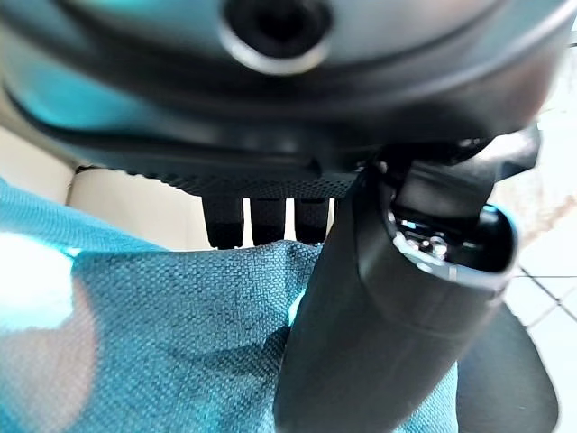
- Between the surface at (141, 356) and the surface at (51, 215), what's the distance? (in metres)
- 0.065 m
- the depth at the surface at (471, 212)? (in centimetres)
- About 6.5 cm from the camera.
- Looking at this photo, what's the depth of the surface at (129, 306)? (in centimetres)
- Roughly 9.6 cm.
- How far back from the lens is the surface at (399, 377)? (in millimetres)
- It's about 71 mm away.
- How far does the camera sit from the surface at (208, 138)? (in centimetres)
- Estimated at 5.6 cm.
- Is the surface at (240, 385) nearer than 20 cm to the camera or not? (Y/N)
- Y
